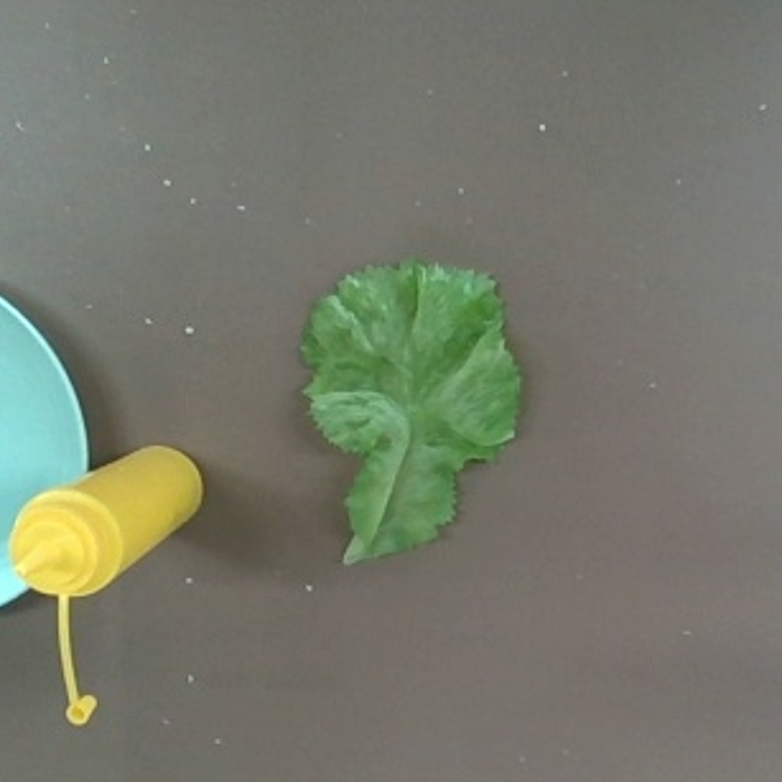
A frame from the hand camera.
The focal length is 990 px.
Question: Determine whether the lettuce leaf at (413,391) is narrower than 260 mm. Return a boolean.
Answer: true

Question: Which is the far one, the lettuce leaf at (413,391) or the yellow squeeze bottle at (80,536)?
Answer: the lettuce leaf

